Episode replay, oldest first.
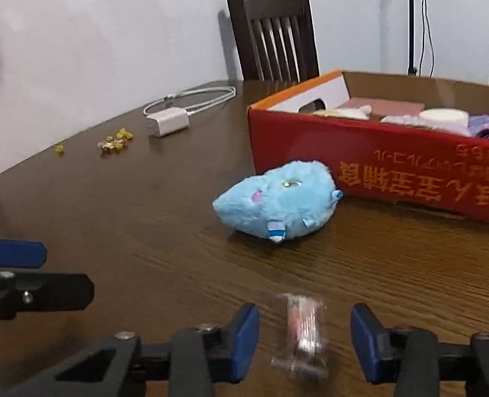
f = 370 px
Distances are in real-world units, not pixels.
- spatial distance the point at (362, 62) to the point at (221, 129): 1390 millimeters
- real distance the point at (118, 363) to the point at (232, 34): 1001 millimeters
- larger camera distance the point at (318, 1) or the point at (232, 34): The point at (318, 1)
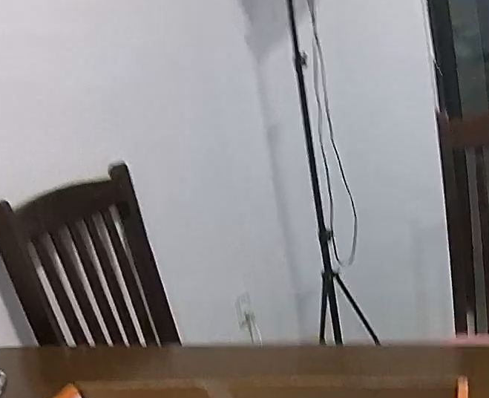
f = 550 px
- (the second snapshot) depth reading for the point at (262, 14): 1878 millimeters
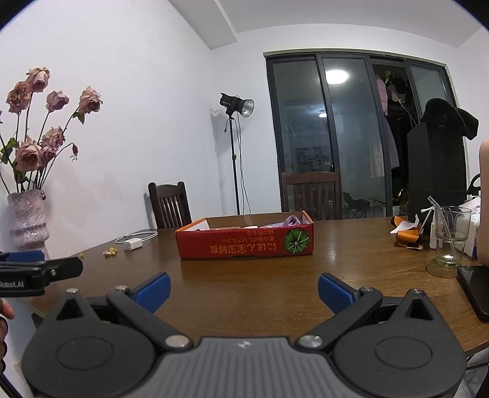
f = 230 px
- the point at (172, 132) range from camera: 1399 millimeters
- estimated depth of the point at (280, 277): 394 millimeters
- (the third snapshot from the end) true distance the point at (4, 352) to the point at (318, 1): 1412 millimeters
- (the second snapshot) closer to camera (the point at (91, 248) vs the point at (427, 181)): The point at (91, 248)
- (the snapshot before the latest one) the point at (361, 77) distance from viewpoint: 1789 millimeters
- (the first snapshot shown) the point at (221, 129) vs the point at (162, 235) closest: The point at (162, 235)
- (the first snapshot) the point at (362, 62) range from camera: 1657 millimeters
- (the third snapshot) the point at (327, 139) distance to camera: 2118 millimeters
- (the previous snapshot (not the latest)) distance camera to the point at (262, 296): 1817 millimeters
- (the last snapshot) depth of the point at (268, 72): 2046 millimeters
